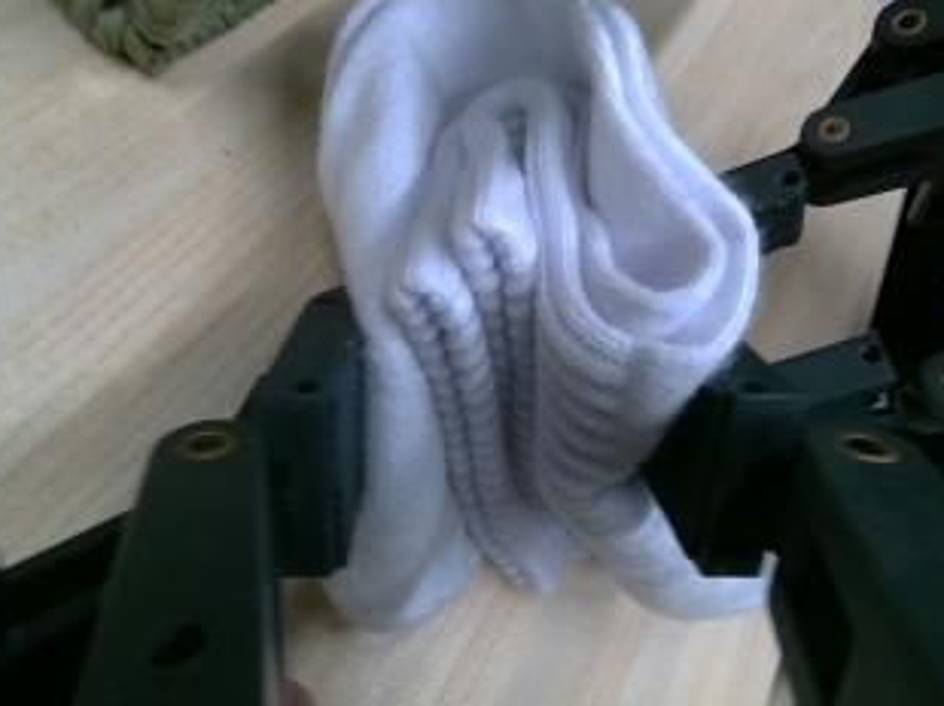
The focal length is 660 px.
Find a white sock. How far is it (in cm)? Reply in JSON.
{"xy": [549, 241], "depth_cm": 8.0}
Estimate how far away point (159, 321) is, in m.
0.094
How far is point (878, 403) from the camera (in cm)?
9.5
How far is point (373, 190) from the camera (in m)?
0.090
